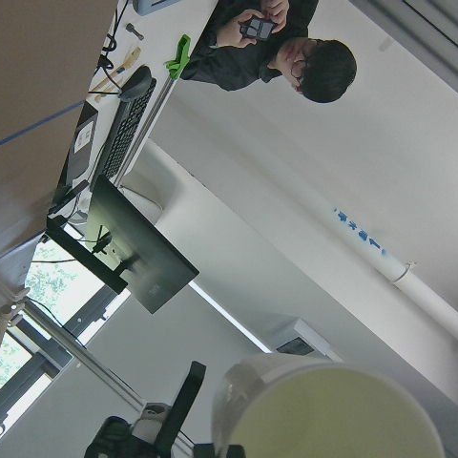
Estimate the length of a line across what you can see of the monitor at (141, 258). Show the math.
True size ≈ 31.3 cm
Edge pixels: (89, 206), (176, 293)
Size in the image = √((176 - 89)² + (293 - 206)²) = 123 px
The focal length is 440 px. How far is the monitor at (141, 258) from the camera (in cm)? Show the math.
Distance = focal length × true size / size in the image = 440 × 31.3 / 123 = 112.0 cm
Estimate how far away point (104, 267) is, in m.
1.182
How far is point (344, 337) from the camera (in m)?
2.476
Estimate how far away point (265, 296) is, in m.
2.624
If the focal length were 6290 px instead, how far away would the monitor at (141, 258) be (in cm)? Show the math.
Distance = focal length × true size / size in the image = 6290 × 31.3 / 123 = 1600.6 cm
